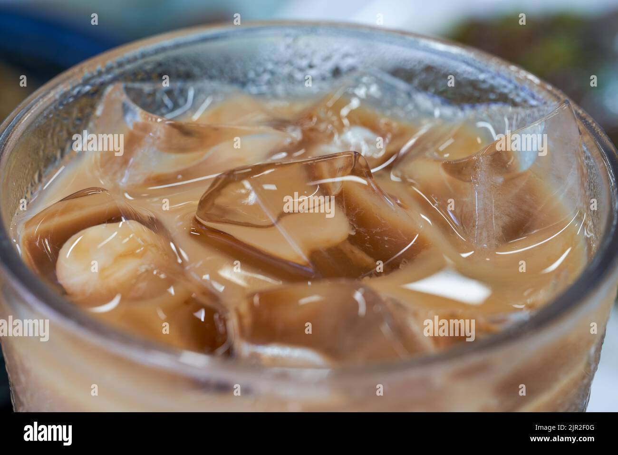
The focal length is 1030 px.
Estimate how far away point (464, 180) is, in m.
0.14
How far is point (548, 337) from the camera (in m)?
0.11
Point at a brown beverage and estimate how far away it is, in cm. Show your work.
Position in the image: (311, 220)
Edge pixels: (13, 228), (584, 216)
Size in the image = √((584 − 13)² + (228 − 216)²) = 571 px
True size ≈ 7.4 cm
Distance = focal length × true size / size in the image = 1030 × 7.4 / 571 = 13.3 cm
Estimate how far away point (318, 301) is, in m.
0.11
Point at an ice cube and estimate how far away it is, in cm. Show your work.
Position in the image: (310, 218)
Edge pixels: (199, 203), (421, 235)
Size in the image = √((421 − 199)² + (235 − 203)²) = 224 px
True size ≈ 2.9 cm
Distance = focal length × true size / size in the image = 1030 × 2.9 / 224 = 13.3 cm
